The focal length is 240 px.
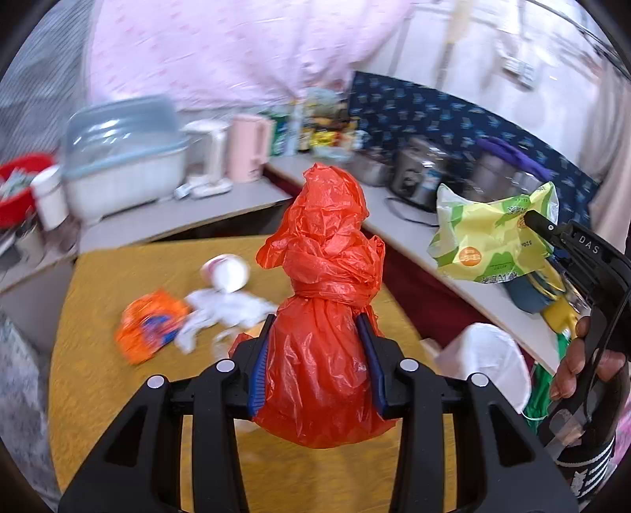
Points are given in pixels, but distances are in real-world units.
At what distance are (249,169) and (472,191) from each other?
77.1 cm

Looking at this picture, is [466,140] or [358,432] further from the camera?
[466,140]

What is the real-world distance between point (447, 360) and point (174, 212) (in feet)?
2.573

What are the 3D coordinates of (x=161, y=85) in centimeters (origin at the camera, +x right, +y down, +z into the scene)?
(-50.5, -55.8, 51.6)

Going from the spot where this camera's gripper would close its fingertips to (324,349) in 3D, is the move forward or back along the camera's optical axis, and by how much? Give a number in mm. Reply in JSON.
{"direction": "back", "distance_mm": 38}

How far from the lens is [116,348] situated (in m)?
0.262

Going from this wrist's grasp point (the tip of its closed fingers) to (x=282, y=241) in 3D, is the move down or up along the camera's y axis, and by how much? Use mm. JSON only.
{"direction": "up", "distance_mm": 43}

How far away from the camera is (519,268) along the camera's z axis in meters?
0.175

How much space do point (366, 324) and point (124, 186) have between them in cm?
68.2

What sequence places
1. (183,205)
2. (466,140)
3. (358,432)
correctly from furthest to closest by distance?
(466,140) > (183,205) > (358,432)

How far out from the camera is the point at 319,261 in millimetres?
115

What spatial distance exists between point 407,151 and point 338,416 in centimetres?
95.3

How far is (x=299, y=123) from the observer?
3.101 ft

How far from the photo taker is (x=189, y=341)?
0.310 metres

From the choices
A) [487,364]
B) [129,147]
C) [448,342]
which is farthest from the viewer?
[448,342]

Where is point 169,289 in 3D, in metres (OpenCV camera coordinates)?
(-0.266, 0.059, 0.381)

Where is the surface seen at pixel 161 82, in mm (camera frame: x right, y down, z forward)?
(-502, -564, 509)

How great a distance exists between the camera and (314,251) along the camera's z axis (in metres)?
0.119

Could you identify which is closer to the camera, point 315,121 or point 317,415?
point 317,415

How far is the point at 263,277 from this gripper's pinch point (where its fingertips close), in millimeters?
350

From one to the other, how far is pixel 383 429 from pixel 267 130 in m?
0.835

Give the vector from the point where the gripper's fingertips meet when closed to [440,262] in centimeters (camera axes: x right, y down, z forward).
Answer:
(10.5, -3.0, 5.5)

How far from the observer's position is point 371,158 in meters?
0.893

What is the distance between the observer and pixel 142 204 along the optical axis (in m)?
0.583

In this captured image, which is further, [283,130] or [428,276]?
[283,130]

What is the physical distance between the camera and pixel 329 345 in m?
0.095

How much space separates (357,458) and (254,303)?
280 mm
